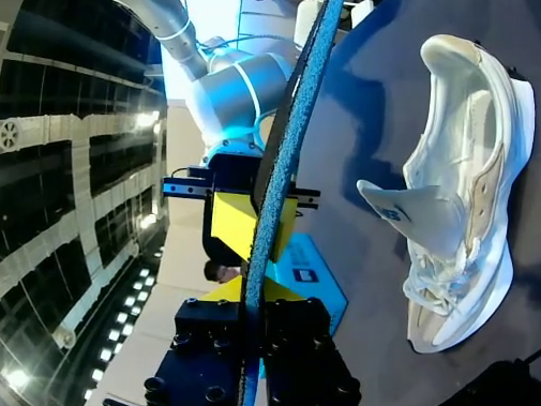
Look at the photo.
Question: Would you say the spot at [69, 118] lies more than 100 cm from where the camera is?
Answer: Yes.

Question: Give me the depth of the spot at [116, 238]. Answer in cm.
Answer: 484.5 cm.

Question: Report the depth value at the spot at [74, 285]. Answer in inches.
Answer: 127.3 in.

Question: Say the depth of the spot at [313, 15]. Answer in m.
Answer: 1.127 m.

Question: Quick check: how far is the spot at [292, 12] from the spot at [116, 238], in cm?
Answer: 600.6 cm.

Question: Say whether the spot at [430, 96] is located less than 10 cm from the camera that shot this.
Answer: No.

